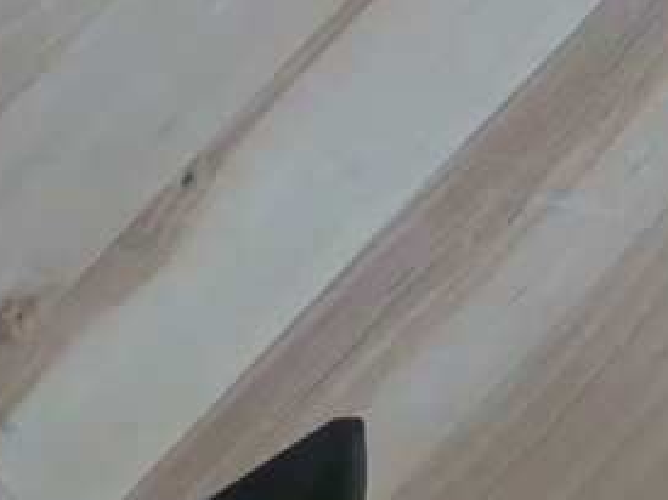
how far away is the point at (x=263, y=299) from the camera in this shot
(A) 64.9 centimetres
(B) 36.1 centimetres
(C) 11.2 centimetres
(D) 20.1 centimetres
(D) 20.1 centimetres
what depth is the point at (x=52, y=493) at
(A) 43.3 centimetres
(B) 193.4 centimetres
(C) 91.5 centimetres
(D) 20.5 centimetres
(D) 20.5 centimetres
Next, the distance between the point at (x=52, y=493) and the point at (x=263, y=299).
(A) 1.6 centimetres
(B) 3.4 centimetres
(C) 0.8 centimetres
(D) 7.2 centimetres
(D) 7.2 centimetres
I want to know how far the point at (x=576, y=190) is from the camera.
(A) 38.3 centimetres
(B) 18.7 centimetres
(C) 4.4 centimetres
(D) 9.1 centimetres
(B) 18.7 centimetres
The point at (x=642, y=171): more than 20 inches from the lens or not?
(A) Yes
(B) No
(B) No
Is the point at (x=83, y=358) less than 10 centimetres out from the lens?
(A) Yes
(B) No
(B) No
